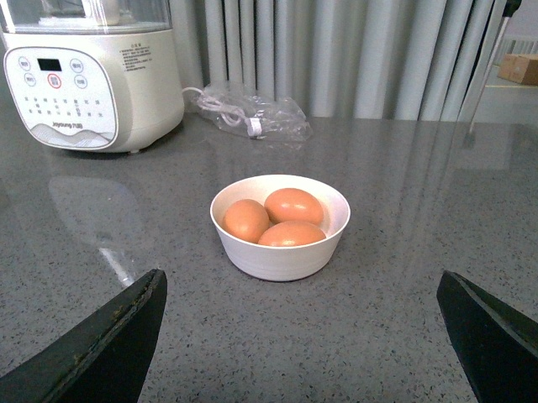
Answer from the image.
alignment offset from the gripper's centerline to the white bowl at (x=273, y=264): left: 5 millimeters, down: 94 millimeters
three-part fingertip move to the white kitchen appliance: left: 229 millimeters, up: 16 millimeters, forward: 363 millimeters
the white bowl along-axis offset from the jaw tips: 119 millimeters
